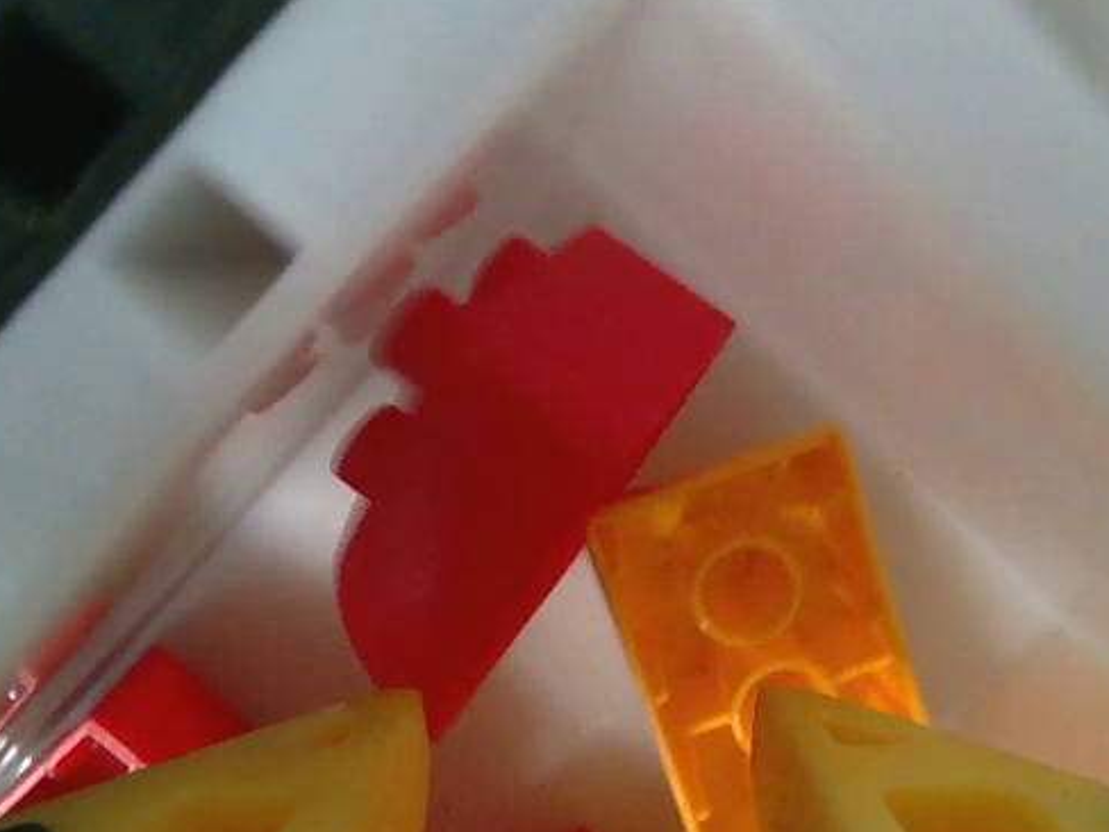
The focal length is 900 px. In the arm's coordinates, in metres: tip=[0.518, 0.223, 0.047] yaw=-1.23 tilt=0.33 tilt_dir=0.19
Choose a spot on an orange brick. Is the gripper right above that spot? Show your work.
Orange brick: at (769, 567)
Where the gripper would land: (577, 618)
Gap right in the picture ≈ 0.022 m
Gap up in the picture ≈ 0.014 m
Picture right, in the arm's axes = (cos(yaw), sin(yaw)) = (cos(-1.23), sin(-1.23)) = (0.334, -0.942)
Picture up, in the arm's axes = (-sin(yaw), cos(yaw)) = (0.942, 0.334)
Move = gap right * picture right + gap up * picture up = 0.022 * (0.334, -0.942) + 0.014 * (0.942, 0.334) = (0.021, -0.016) m
New position = tip + move = (0.518, 0.223) + (0.021, -0.016) = (0.539, 0.207) m
Distance to move = sqrt(0.021^2 + (-0.016)^2) = 0.026 m
Lined up (within 0.02 m)? 0.026 >= 0.02, so no
